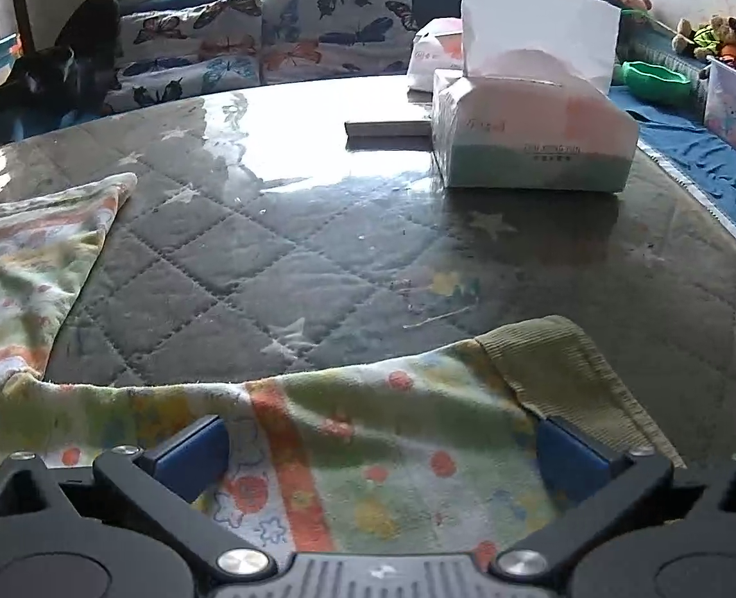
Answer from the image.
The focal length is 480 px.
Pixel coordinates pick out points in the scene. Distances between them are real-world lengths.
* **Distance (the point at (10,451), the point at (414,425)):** 16 centimeters.
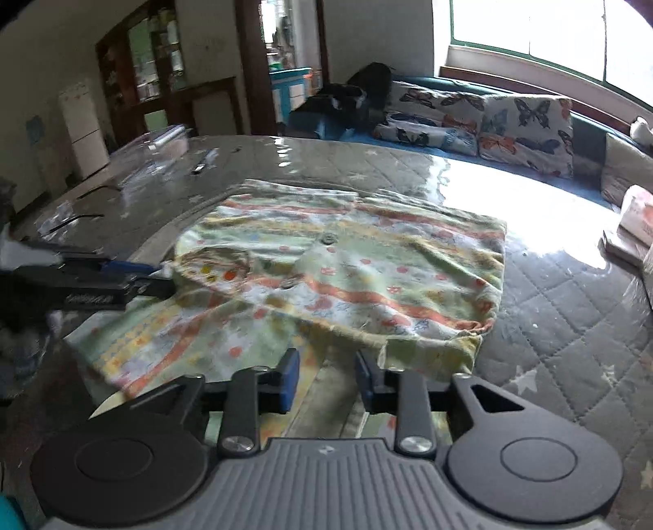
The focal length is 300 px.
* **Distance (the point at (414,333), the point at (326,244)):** 13 centimeters.
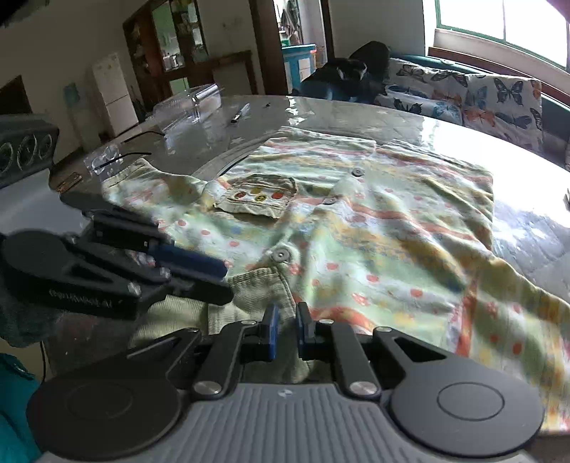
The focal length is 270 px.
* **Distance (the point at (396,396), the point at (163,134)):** 66 centimeters.
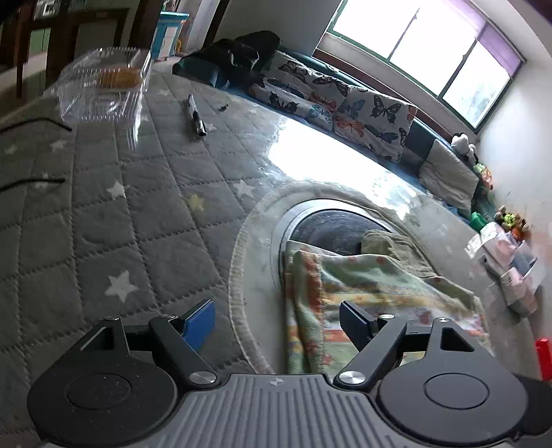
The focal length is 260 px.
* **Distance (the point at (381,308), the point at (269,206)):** 15 centimeters.
